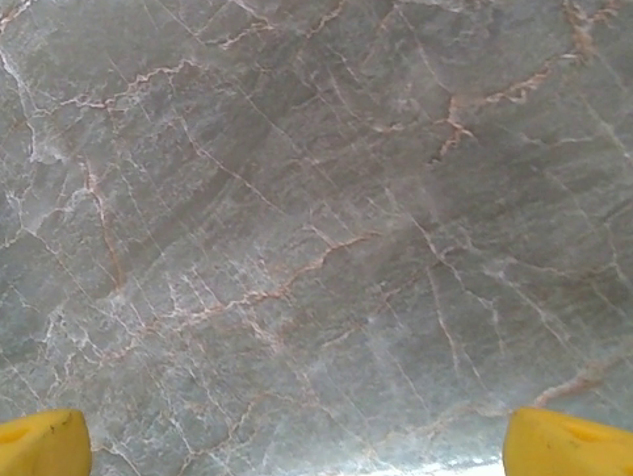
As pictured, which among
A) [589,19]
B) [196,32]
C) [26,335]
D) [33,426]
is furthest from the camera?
[26,335]

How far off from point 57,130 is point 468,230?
5.04 inches

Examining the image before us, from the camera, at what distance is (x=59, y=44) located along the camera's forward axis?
15.6cm

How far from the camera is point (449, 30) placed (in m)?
0.122

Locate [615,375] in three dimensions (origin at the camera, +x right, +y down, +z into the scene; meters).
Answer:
(0.068, 0.031, 0.119)

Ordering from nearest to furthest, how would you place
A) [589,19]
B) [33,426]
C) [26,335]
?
1. [33,426]
2. [589,19]
3. [26,335]

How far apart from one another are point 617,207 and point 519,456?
0.197 feet

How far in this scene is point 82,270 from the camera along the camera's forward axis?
16.2 centimetres

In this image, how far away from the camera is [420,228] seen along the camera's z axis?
0.421 ft

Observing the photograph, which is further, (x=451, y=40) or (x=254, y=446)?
(x=254, y=446)

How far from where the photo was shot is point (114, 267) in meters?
0.158

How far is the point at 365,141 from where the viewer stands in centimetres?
13.0

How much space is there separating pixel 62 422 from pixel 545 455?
78 millimetres

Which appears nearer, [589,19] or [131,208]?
[589,19]

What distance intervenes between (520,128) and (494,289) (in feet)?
0.125

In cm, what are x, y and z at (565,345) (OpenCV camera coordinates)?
(5.8, 2.5, 12.1)

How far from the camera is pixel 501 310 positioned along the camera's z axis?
0.409ft

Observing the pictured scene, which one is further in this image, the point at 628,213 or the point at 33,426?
the point at 628,213

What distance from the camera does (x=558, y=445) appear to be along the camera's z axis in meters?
0.078

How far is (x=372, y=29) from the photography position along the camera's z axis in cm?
12.7

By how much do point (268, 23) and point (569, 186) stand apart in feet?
0.277

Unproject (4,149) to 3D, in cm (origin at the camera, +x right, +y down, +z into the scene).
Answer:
(-10.5, -3.0, 16.7)

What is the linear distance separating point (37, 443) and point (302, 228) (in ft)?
0.265
